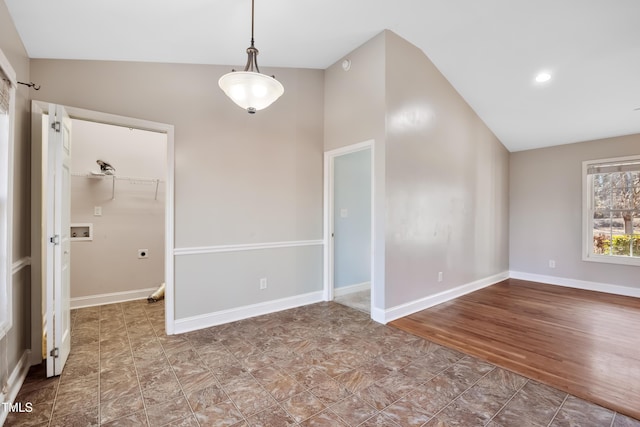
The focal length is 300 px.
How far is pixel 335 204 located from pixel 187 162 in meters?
1.99

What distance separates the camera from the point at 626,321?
11.0 ft

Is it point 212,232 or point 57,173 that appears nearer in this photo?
point 57,173

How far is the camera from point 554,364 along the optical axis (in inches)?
94.2

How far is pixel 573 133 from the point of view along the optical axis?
15.1ft

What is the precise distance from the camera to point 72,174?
3742 millimetres

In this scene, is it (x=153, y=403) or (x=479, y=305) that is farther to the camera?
(x=479, y=305)

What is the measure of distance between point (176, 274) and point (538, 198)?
5.81m

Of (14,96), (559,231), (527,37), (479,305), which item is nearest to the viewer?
(14,96)

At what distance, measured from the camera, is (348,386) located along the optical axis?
2102mm

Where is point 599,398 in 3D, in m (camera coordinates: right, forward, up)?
(1.84, 1.96, -1.22)

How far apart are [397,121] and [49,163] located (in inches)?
124

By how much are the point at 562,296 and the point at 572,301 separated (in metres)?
0.26

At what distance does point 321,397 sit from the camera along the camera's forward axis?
1979 millimetres

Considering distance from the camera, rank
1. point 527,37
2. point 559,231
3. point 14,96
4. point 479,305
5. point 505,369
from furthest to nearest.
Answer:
point 559,231 > point 479,305 > point 527,37 > point 505,369 > point 14,96

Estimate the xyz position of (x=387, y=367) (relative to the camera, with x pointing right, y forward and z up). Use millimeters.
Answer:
(533, 2354, -1215)

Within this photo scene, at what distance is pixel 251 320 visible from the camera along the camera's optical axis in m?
3.32

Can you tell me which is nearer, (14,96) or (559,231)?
(14,96)

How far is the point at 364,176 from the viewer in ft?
15.0

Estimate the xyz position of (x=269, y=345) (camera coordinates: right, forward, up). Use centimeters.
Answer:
(-46, 273, -121)

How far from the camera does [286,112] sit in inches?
145

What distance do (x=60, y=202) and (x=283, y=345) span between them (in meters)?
2.10

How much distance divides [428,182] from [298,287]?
2133 millimetres
